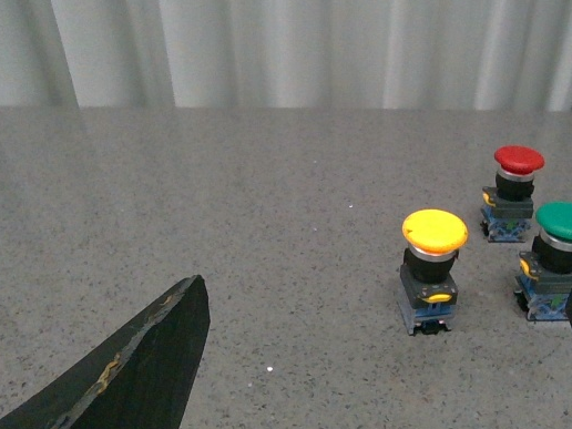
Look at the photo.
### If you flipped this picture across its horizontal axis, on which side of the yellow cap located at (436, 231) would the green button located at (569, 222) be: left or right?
Right

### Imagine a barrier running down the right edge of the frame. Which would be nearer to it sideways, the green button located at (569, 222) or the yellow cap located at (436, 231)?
The green button

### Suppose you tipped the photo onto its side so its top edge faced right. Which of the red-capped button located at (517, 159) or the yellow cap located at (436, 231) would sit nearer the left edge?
The yellow cap

